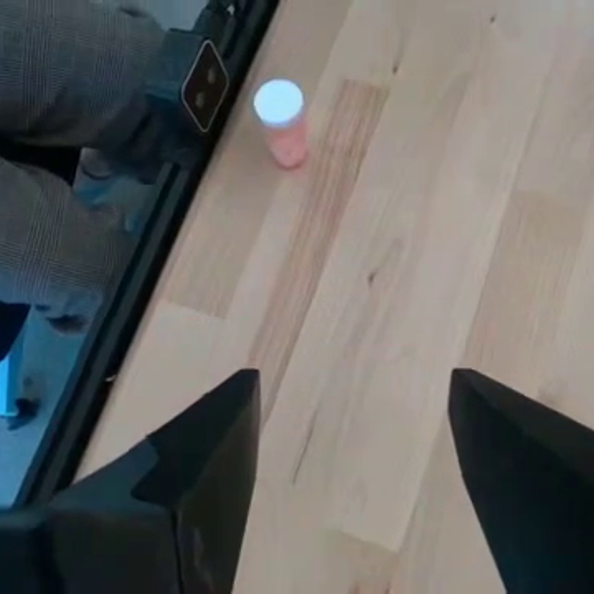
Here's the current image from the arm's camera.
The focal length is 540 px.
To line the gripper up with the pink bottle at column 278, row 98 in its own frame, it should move 3 centimetres to the left and 5 centimetres up.
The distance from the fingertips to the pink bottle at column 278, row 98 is 22 centimetres.
